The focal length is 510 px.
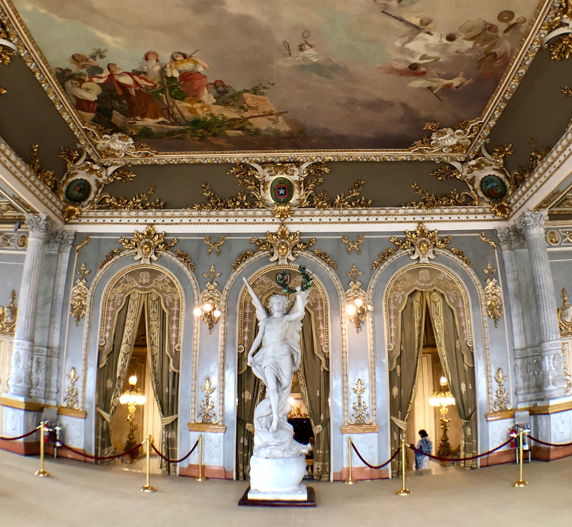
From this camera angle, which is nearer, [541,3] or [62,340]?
[541,3]

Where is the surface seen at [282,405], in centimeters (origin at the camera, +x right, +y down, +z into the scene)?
(-6, 234, 845)

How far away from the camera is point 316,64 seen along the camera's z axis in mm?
9359

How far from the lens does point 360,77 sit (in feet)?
31.8

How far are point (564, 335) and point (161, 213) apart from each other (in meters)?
9.47

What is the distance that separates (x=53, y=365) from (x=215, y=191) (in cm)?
531

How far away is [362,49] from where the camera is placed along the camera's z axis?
8953mm

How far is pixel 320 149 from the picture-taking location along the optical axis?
1197 centimetres

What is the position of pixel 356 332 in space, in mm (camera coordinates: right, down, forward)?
(1558, 1518, 11320)

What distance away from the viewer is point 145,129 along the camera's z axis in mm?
11336

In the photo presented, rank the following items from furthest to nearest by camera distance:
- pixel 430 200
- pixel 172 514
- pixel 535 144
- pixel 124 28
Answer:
pixel 430 200 > pixel 535 144 > pixel 124 28 > pixel 172 514

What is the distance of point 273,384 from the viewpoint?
27.6 ft

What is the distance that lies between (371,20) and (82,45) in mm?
4941

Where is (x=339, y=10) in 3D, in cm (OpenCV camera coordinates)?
(84, -398, 809)

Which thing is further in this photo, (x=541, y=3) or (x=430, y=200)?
(x=430, y=200)

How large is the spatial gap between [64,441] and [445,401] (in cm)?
980

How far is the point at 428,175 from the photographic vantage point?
12.2 metres

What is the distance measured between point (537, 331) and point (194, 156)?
844 cm

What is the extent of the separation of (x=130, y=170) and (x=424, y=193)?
23.1 ft

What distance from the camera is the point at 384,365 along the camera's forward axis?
11125mm

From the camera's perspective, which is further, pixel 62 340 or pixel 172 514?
pixel 62 340

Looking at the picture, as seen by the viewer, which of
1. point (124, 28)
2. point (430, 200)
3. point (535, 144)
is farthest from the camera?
point (430, 200)

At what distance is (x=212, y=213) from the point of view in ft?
39.9
